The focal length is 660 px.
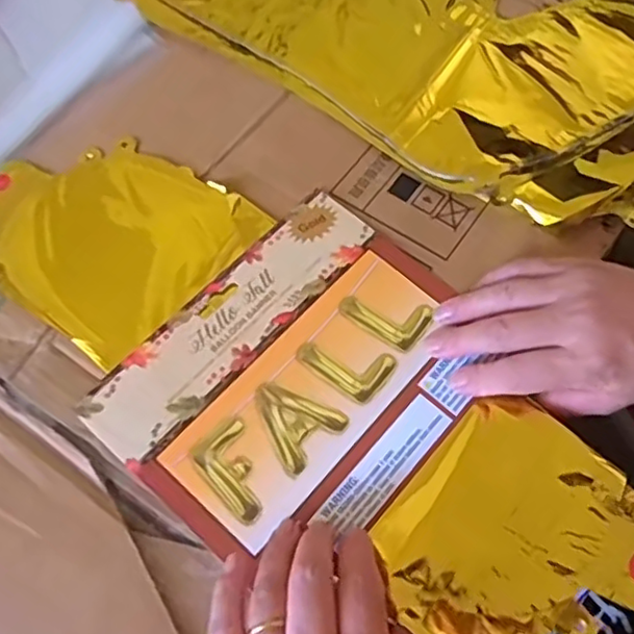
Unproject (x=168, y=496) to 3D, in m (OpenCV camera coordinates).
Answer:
(-0.074, 0.091, 0.354)

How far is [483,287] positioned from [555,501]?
121mm

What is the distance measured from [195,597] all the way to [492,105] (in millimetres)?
348

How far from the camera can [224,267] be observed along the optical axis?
0.409 metres

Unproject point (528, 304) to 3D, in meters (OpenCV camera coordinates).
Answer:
(0.113, -0.007, 0.338)

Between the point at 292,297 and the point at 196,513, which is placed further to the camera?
the point at 292,297

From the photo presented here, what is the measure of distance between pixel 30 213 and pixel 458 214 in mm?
268

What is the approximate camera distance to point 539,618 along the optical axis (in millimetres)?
318

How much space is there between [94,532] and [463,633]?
0.191 m

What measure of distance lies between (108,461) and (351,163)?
23.1cm

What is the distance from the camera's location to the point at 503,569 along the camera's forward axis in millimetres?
332

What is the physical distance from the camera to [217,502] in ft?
1.152

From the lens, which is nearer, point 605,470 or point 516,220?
point 605,470

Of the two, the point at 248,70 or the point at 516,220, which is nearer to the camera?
the point at 516,220

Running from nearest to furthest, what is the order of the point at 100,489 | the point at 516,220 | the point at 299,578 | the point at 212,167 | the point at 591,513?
the point at 299,578 < the point at 591,513 < the point at 100,489 < the point at 516,220 < the point at 212,167

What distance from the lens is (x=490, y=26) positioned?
477 mm

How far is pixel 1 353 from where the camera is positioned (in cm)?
40.5

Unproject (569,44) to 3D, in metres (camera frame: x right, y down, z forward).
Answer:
(0.190, -0.206, 0.465)

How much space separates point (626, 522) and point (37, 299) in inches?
13.73

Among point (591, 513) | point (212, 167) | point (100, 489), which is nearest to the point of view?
point (591, 513)

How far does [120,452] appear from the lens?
36.8 cm

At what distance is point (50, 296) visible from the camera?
407 millimetres

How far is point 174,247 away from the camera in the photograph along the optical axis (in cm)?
41.4
